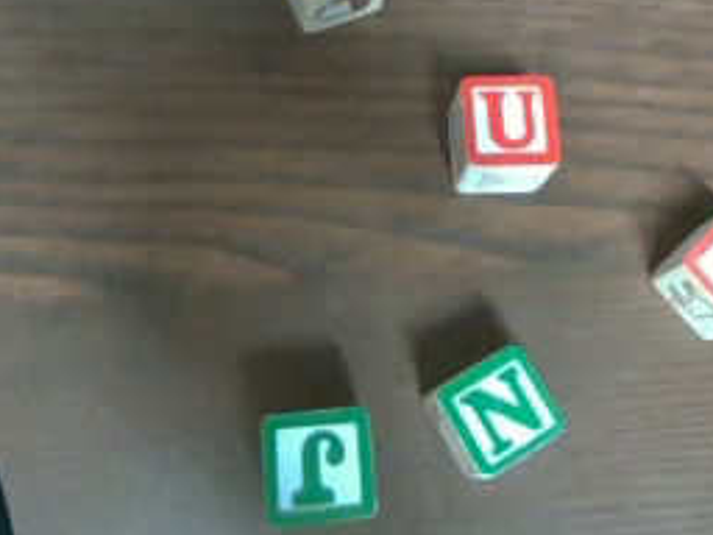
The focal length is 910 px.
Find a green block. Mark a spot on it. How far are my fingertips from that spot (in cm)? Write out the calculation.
Where the fingertips would meet: pixel (434, 517), depth ≈ 9.5 cm
Green block: pixel (316, 441), depth ≈ 25.3 cm
Forward = object depth − fingertip depth = 25.3 − 9.5 = 15.8 cm
Right of the fingertips ≈ -3.5 cm
Down from the fingertips ≈ 3.5 cm
Straight-line distance = √(forward² + right² + down²) = √(15.8² + (-3.5)² + 3.5²) = 16.6 cm
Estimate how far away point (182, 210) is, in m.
0.296
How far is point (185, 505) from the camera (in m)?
0.272
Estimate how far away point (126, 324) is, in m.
0.284
